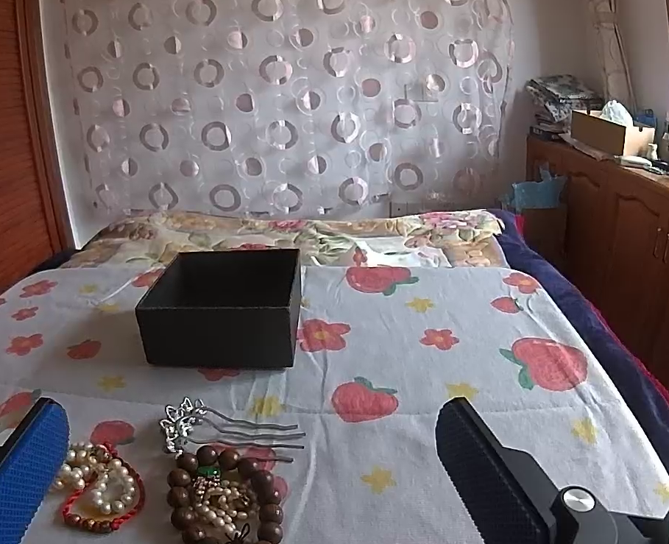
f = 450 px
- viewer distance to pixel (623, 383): 724 mm
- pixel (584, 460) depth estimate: 254 mm
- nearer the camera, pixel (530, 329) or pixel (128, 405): pixel (128, 405)
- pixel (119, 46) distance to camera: 1896 mm
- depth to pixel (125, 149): 2116 mm
